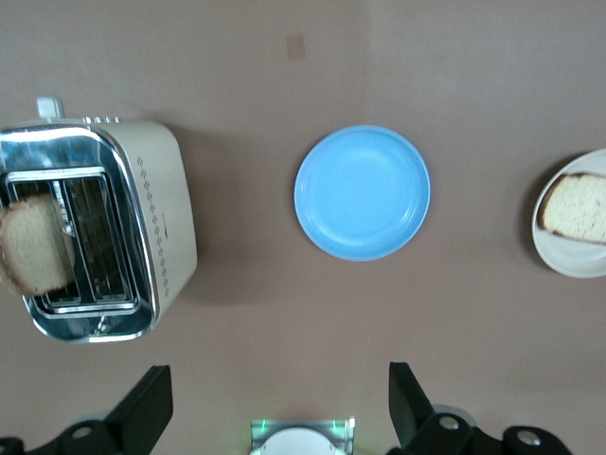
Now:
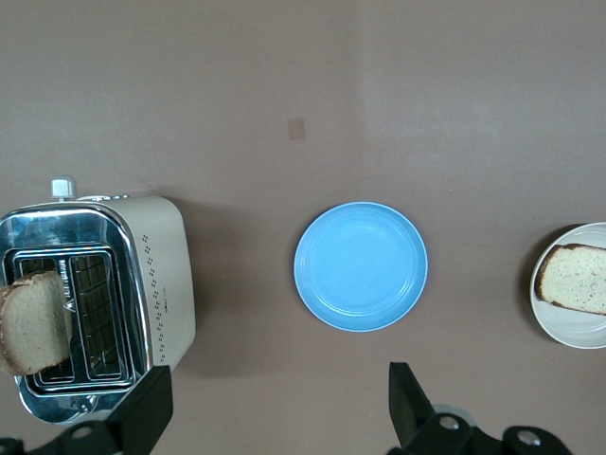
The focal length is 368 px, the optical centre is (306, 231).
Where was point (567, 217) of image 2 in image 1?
[576, 144]
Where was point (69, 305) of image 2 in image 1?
[68, 230]
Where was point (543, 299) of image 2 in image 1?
[544, 228]
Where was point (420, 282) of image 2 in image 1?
[422, 211]
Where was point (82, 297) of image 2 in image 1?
[81, 222]
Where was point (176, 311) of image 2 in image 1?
[177, 238]
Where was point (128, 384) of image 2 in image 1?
[133, 306]
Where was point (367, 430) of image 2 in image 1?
[365, 353]
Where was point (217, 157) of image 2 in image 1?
[212, 79]
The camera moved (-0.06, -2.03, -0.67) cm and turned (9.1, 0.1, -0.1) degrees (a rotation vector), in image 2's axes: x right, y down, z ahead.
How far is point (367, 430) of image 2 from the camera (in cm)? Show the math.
Match in image 1: (365, 353)
Lens distortion: small
Without the rotation = (365, 353) rotated by (-9.1, -0.1, 0.1) degrees = (368, 422)
Parallax in y = 422 - 430 = -8 px, too small to triangulate
Depth ≈ 61.2 cm
